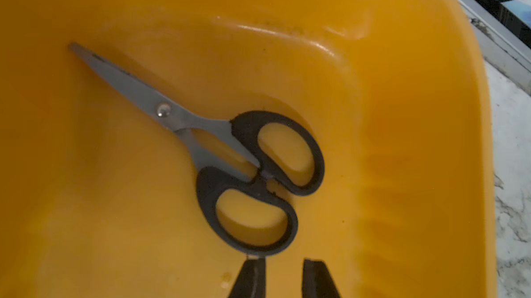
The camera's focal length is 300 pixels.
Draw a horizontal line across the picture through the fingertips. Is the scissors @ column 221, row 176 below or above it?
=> above
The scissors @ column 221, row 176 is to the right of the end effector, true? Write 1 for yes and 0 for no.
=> 0
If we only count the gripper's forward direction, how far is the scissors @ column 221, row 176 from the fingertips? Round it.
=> about 4 cm
